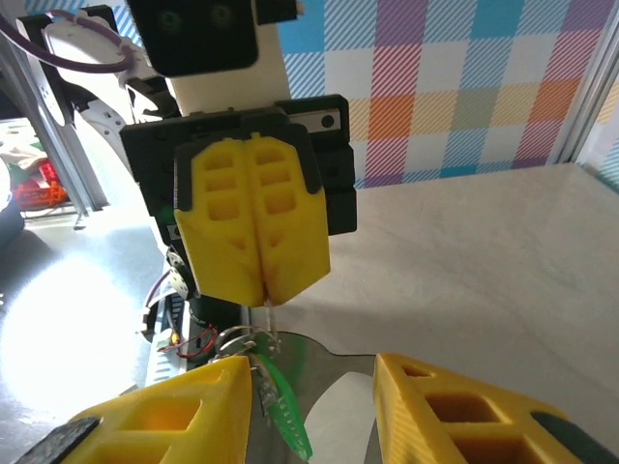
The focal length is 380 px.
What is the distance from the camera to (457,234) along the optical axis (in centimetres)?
64.7

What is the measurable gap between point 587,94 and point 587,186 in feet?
0.625

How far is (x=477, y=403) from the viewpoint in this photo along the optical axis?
6.9 cm

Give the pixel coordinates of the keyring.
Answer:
(240, 338)

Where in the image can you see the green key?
(282, 407)

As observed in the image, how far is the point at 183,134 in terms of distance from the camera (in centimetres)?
16.1

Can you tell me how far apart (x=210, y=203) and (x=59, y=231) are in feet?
2.290

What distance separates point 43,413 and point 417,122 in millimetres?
749

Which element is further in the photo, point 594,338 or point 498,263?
point 498,263

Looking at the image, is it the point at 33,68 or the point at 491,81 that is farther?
the point at 491,81

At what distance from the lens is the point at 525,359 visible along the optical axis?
46.3cm

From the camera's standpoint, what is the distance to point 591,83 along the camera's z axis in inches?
29.65

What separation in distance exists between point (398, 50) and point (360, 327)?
1.564 feet

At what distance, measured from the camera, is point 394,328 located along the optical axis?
50.6 cm

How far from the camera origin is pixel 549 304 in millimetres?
526

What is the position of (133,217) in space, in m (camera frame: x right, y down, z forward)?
(-0.320, -0.029, 0.709)

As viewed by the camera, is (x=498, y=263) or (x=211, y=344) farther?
(x=498, y=263)

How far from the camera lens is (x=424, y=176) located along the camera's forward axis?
2.765ft

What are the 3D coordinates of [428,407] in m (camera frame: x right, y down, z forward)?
(0.022, 0.031, 0.067)
